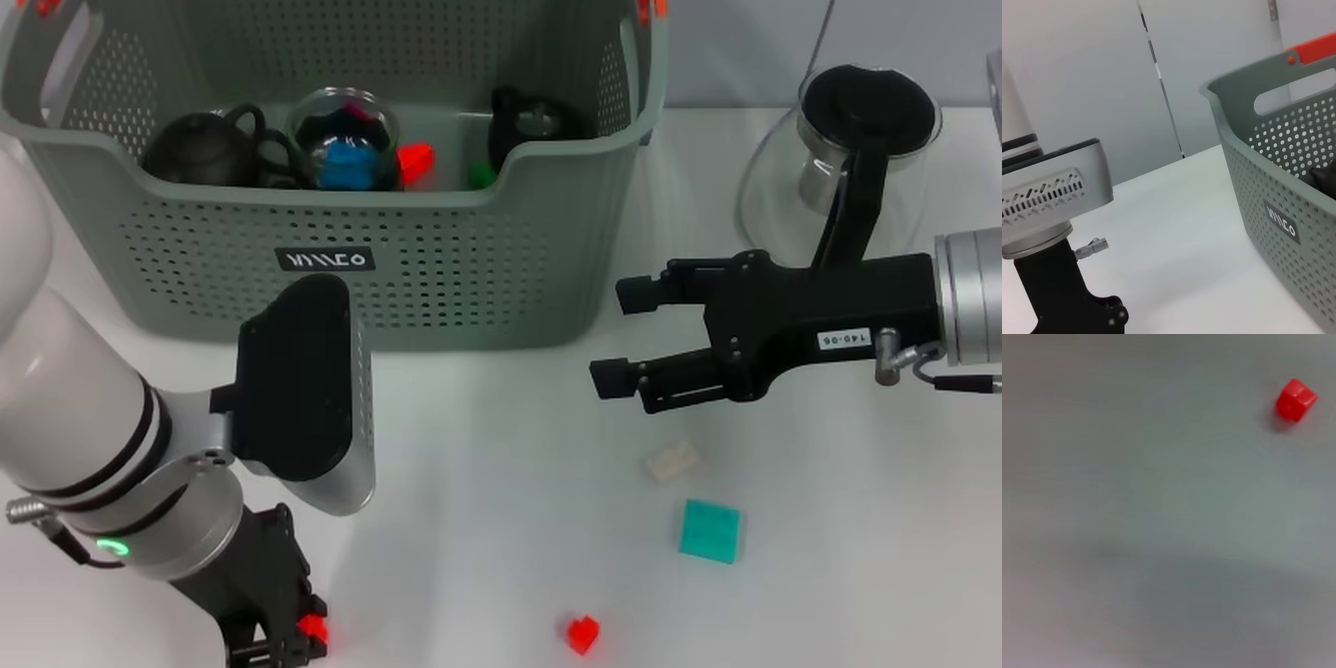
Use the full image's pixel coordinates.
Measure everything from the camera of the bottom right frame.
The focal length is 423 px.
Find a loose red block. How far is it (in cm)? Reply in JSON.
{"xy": [1295, 401], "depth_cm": 20.9}
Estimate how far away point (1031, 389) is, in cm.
21.5
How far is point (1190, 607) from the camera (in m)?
0.194
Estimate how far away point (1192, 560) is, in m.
0.199
